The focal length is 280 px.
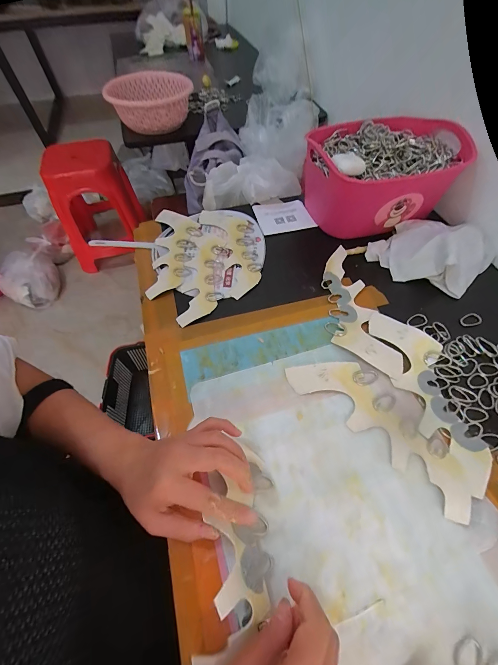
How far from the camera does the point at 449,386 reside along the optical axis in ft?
1.220

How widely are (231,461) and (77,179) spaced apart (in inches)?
56.83

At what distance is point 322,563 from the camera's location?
27.1cm

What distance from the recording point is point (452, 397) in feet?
1.187

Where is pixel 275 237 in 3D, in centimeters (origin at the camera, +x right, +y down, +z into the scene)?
(5.1, -18.1, 54.4)

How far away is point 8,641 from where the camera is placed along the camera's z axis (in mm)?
158

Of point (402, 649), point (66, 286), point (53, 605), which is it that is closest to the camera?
point (53, 605)

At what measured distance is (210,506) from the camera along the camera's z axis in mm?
242

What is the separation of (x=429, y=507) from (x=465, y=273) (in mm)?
343

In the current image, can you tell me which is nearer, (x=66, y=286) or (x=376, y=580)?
(x=376, y=580)

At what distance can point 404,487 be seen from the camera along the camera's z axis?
303mm

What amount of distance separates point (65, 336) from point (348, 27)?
5.120ft

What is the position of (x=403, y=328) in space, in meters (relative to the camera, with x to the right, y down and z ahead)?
(0.219, -0.005, 0.405)

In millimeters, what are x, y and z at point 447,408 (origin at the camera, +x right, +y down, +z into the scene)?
(245, 94, 352)

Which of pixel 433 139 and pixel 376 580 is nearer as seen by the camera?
pixel 376 580

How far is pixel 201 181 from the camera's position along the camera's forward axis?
61.2 cm

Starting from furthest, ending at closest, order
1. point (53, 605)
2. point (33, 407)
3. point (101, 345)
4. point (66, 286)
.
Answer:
point (66, 286) → point (101, 345) → point (33, 407) → point (53, 605)

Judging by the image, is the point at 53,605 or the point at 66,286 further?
the point at 66,286

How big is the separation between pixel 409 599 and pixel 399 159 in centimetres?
60.1

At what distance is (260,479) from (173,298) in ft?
0.975

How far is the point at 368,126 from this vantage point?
52.7cm

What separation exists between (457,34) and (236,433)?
1.528 metres

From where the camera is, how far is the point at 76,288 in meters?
1.501
